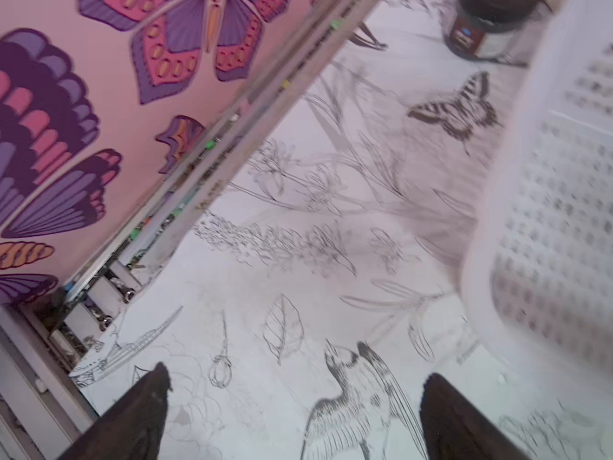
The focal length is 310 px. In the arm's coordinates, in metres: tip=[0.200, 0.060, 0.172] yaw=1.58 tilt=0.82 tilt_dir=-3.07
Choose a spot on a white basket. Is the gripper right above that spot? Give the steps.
White basket: at (609, 272)
Where the gripper would land: (310, 355)
Offset right in the image ≈ 0.238 m
Offset up in the image ≈ 0.058 m
Image right, in the arm's axes = (cos(yaw), sin(yaw)) = (cos(1.58), sin(1.58)) = (-0.009, 1.000)
Image up, in the arm's axes = (-sin(yaw), cos(yaw)) = (-1.000, -0.009)
Move = offset right * image right + offset up * image up = 0.238 * (-0.009, 1.000) + 0.058 * (-1.000, -0.009) = (-0.060, 0.237) m
Target = tip + move = (0.200, 0.060) + (-0.060, 0.237) = (0.140, 0.297) m
Length of the move = sqrt((-0.060)^2 + 0.237^2) = 0.244 m
Lined up (within 0.02 m)? 0.244 >= 0.02, so no
